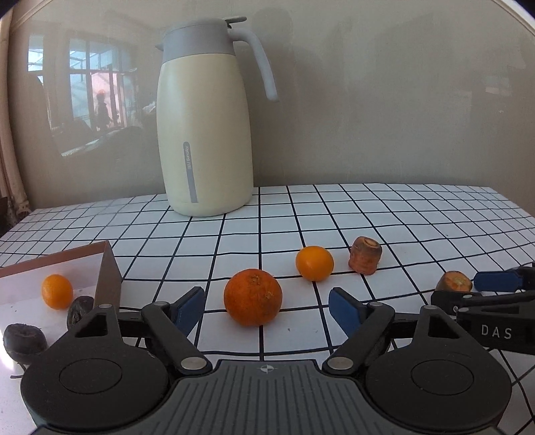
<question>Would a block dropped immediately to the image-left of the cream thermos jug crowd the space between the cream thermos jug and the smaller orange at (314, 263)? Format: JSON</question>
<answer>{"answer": "no"}</answer>
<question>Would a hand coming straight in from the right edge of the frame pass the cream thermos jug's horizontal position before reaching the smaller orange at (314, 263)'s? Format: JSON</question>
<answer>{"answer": "no"}</answer>
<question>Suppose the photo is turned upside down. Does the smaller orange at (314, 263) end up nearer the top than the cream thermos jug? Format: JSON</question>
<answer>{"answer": "yes"}</answer>
